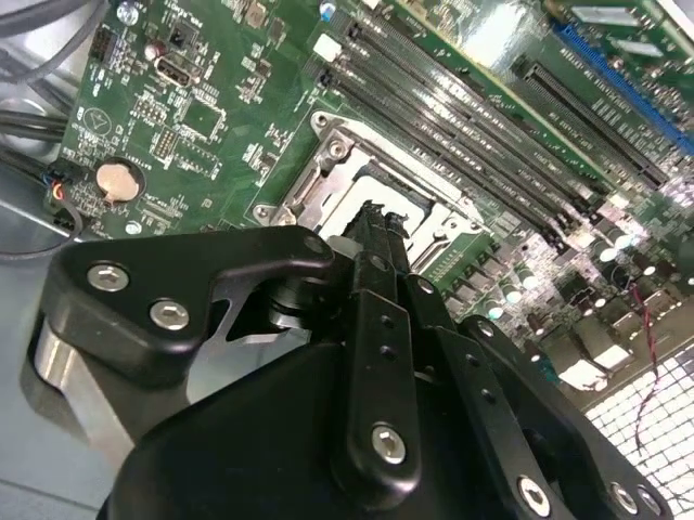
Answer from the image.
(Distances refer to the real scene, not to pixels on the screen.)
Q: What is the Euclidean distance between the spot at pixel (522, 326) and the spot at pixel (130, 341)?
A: 0.239m.
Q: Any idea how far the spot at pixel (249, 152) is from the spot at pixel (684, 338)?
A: 0.236m.
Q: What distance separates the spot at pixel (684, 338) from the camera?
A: 0.216m.
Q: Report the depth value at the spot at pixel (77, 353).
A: 0.067m.
